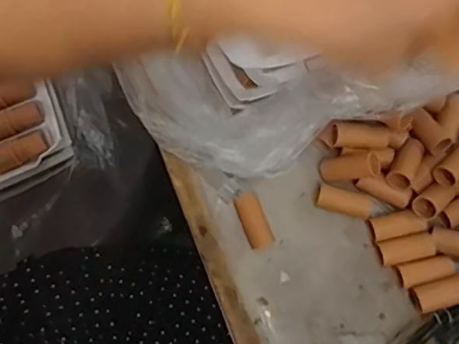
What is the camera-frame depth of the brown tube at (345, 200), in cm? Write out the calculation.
Edge pixels: (316, 194), (374, 210)
Real span across the view: about 5.1 cm
Span in pixels = sqrt((374 - 316)^2 + (210 - 194)^2) = 60 px
Focal length: about 520 px
Distance from the camera = focal length * real span / span in pixels = 520 * 5.1 / 60 = 44.2 cm
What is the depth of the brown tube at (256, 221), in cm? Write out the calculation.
Edge pixels: (242, 192), (264, 249)
Real span across the view: about 5.2 cm
Span in pixels = sqrt((264 - 242)^2 + (249 - 192)^2) = 61 px
Distance from the camera = focal length * real span / span in pixels = 520 * 5.2 / 61 = 44.3 cm
